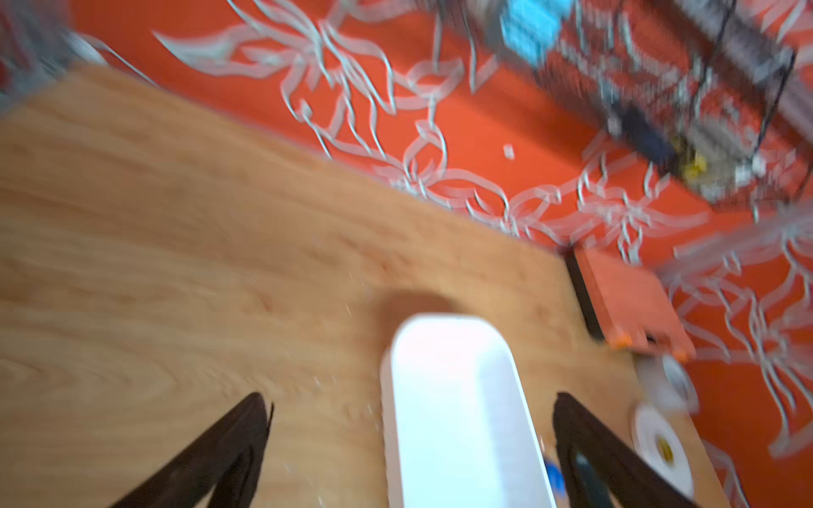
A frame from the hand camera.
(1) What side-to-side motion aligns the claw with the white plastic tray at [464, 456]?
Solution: right by 0.06 metres
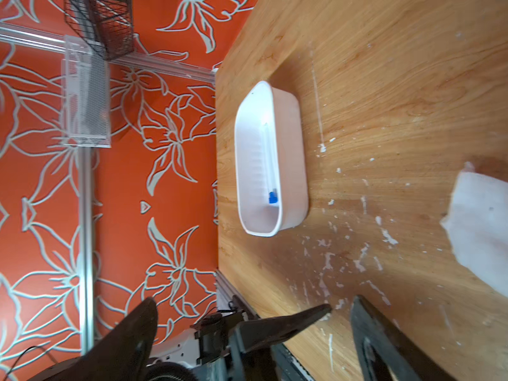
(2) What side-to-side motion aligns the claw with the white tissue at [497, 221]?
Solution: right by 0.18 metres
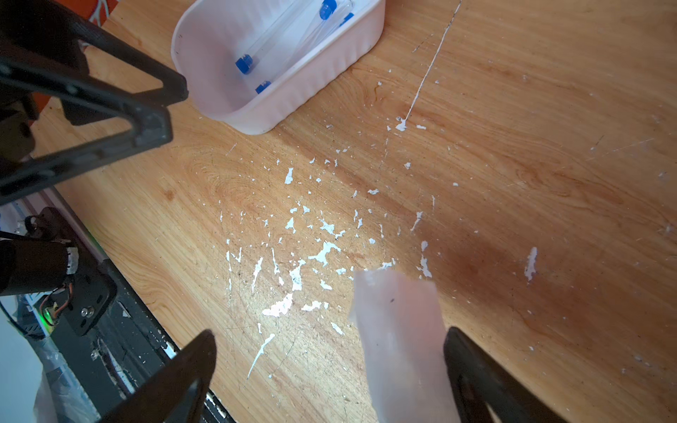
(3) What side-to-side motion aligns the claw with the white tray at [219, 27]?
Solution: left by 0.15 metres
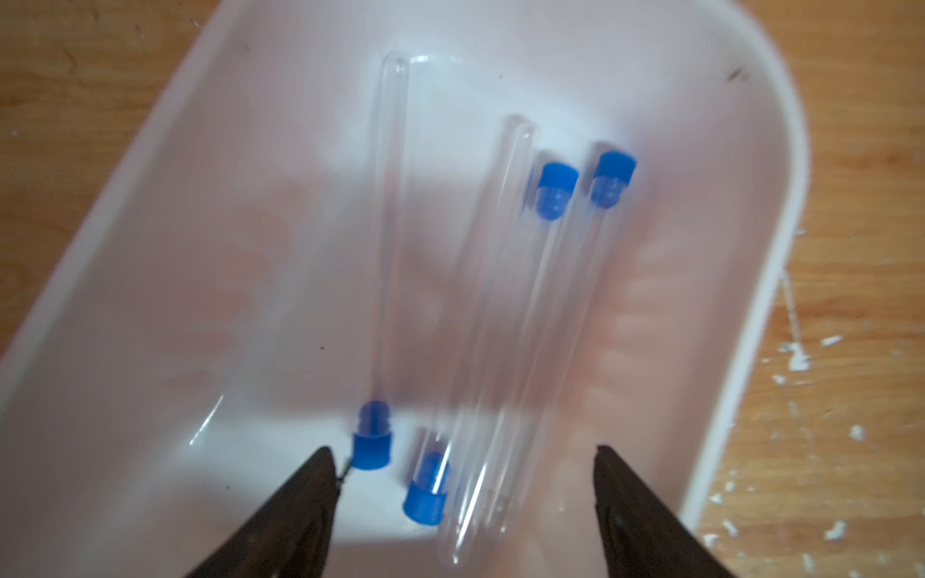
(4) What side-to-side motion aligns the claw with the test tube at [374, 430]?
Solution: left by 0.04 metres
